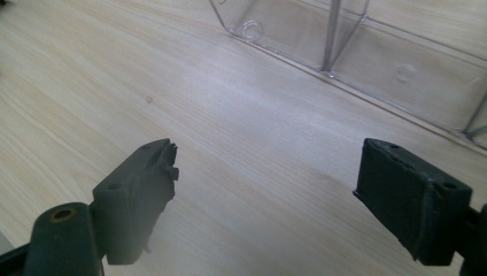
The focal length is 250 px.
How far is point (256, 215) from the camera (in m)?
0.152
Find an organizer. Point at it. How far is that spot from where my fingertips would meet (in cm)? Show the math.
Where the fingertips would meet: at (262, 152), depth ~ 11.2 cm
Organizer: at (389, 62), depth ~ 15.1 cm
Forward = object depth - fingertip depth = 15.1 - 11.2 = 3.9 cm
Right of the fingertips ~ 8.1 cm
Down from the fingertips ~ -5.2 cm
Straight-line distance = sqrt(forward**2 + right**2 + down**2) = sqrt(3.9**2 + 8.1**2 + (-5.2)**2) = 10.4 cm
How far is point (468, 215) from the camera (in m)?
0.064
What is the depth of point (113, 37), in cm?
21.3
